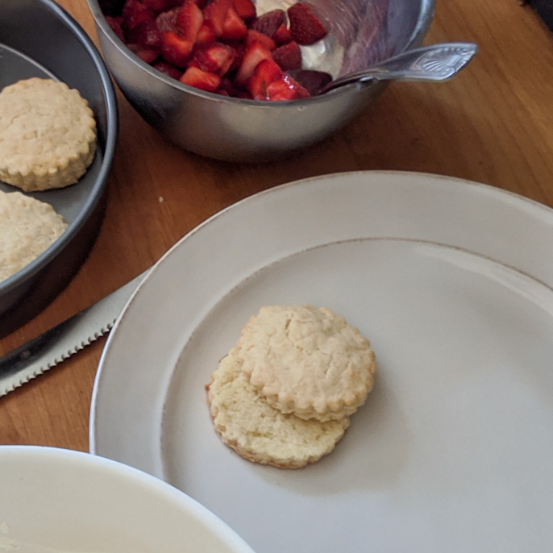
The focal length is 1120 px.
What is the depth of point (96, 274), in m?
0.552
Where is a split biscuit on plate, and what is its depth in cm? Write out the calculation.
Pixel: (307, 362)
Edges: (241, 332), (370, 389)
Size in the image = √((370 - 241)² + (389 - 332)²) = 141 px
True size ≈ 6.2 cm
Depth = focal length · true size / size in the image = 1120 · 6.2 / 141 = 49.2 cm
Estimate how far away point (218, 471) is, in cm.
49.2
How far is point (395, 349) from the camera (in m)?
0.522
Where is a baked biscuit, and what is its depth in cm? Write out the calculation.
Pixel: (266, 422)
Edges: (206, 388), (322, 457)
Size in the image = √((322 - 206)² + (457 - 388)²) = 135 px
True size ≈ 5.9 cm
Depth = focal length · true size / size in the image = 1120 · 5.9 / 135 = 48.9 cm
